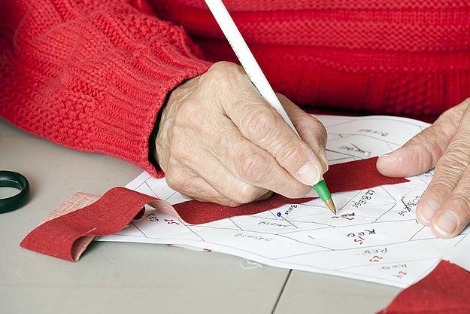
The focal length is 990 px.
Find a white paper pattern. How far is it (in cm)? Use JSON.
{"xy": [313, 230], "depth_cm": 52.5}
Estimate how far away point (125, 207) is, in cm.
53.1
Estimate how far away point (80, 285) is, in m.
0.488
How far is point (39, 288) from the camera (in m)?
0.487
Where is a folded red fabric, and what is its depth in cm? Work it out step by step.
Pixel: (192, 211)
Endpoints: (23, 239), (405, 178)
Size in the image = √((405 - 23)² + (239 - 178)²) = 387 px
Physical size ≈ 20.7 cm
Depth = focal length · physical size / size in the image = 990 · 20.7 / 387 = 53.0 cm
